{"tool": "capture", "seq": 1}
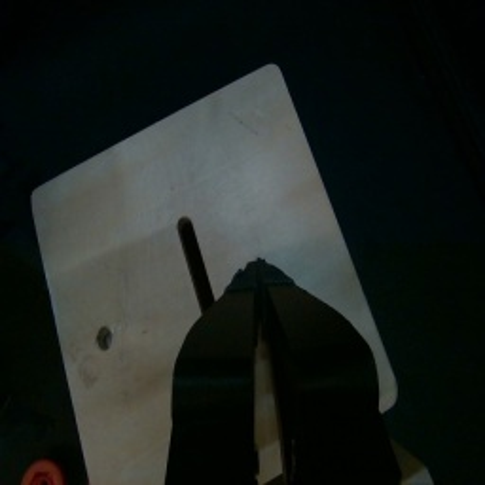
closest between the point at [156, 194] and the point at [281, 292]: the point at [281, 292]
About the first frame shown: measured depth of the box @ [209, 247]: 6.2 inches
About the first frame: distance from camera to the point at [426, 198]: 11.0 inches
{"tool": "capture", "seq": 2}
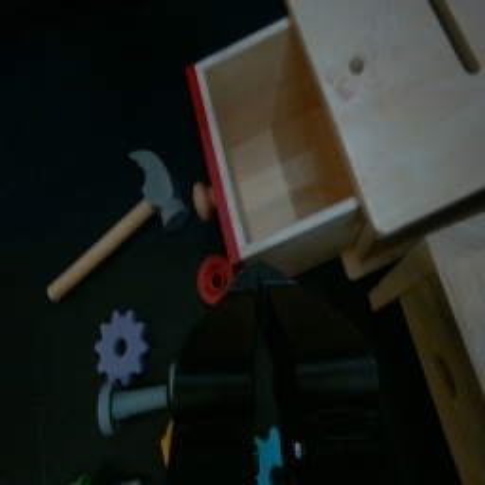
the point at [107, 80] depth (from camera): 14.3 inches
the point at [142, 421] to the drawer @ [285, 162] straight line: 8.6 inches
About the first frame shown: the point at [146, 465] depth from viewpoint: 5.5 inches
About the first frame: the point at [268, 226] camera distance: 6.2 inches
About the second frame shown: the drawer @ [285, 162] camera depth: 10.9 inches
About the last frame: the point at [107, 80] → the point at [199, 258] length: 8.6 inches
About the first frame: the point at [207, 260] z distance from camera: 6.1 inches
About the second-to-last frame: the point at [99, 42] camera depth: 12.4 inches
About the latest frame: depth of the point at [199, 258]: 11.1 inches
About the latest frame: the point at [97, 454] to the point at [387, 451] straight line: 10.9 inches
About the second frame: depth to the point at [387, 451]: 2.7 inches
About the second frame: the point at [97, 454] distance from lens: 10.5 inches
